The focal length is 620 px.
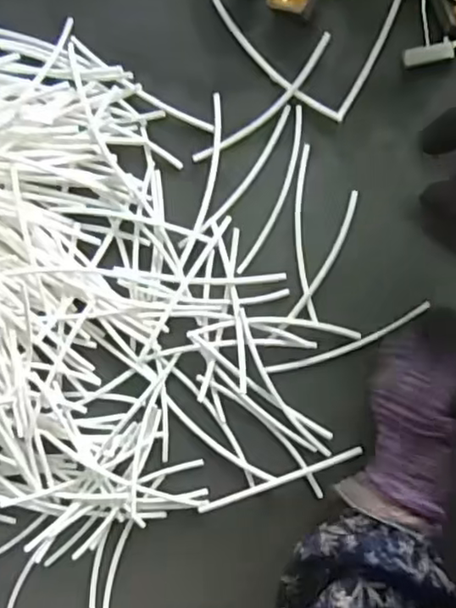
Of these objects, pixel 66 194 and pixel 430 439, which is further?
pixel 66 194

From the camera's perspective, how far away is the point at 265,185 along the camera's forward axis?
457mm

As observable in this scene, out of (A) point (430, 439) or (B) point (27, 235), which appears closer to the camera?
(A) point (430, 439)

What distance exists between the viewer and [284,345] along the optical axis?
0.453m

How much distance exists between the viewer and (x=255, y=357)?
453mm

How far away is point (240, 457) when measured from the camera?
1.524 ft

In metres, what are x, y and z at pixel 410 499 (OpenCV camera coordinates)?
(0.115, 0.123, 0.382)

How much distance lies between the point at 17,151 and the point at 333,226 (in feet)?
0.772

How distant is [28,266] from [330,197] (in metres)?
0.224

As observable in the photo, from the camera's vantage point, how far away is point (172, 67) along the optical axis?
1.535 feet

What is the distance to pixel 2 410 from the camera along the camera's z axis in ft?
1.509

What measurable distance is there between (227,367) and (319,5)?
0.265 m

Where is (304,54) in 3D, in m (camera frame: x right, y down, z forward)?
(0.055, -0.177, 0.450)

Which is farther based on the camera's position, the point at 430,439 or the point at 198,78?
the point at 198,78

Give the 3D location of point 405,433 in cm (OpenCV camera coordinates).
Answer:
(11.1, 8.1, 38.2)

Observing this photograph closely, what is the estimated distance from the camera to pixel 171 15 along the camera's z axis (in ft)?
1.537

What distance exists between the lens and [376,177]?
1.459ft

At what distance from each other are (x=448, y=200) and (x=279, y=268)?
13.5cm

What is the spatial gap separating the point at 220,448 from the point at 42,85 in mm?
301

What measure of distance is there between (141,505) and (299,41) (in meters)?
0.358

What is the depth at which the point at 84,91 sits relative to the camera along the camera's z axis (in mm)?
463
